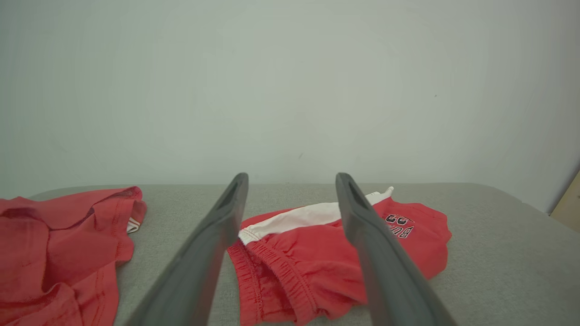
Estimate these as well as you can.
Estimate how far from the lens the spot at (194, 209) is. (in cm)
Somewhere near 33.7 centimetres.
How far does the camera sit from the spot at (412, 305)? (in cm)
Somewhere near 5.3 centimetres.
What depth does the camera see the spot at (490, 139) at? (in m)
0.709 metres, roughly.
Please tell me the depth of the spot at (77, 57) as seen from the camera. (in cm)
Looks like 43.2 centimetres.
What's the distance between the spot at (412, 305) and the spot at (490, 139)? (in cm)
Straight line: 92.1 centimetres.
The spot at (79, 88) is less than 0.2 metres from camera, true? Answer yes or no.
no
